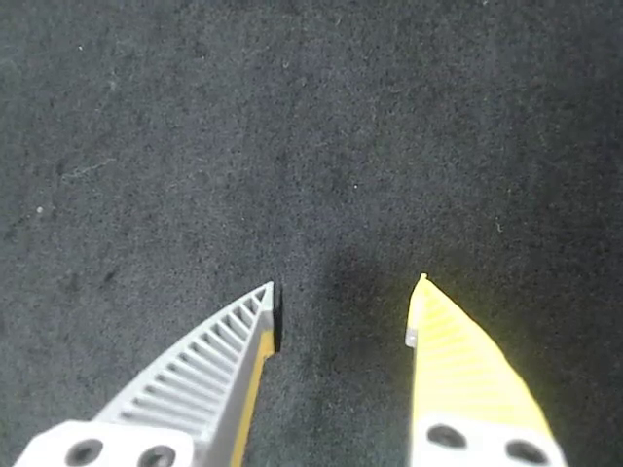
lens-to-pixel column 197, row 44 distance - 158 millimetres
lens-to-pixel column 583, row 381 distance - 135 millimetres
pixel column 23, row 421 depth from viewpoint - 157 millimetres
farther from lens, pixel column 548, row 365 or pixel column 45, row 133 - pixel column 45, row 133
